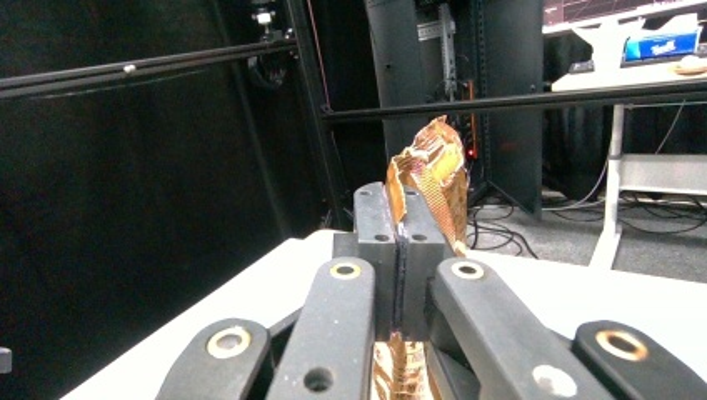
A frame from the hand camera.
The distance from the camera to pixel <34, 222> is 854 mm.
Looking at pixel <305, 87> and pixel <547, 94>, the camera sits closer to pixel <547, 94>.
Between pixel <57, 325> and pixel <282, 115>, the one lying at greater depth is pixel <282, 115>.
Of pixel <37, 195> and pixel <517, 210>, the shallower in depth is pixel <37, 195>.
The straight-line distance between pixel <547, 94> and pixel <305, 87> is 819 mm.
